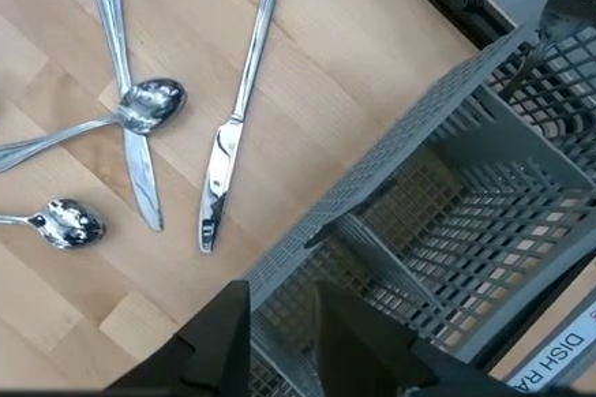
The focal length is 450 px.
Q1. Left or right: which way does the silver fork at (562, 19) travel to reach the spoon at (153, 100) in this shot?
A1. left

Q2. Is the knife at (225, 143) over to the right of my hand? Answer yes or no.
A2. no

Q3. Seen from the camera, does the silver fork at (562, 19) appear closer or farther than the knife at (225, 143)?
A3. closer

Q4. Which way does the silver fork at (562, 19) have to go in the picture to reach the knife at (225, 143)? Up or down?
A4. down

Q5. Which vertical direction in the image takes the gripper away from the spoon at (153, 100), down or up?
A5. down

